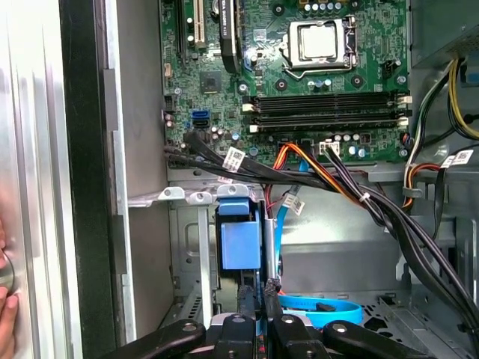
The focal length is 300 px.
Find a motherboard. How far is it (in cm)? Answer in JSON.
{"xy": [263, 75], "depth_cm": 29.7}
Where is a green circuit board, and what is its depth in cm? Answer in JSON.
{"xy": [379, 18], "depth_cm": 28.9}
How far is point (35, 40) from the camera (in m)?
0.325
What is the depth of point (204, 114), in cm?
29.5
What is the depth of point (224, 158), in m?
0.236
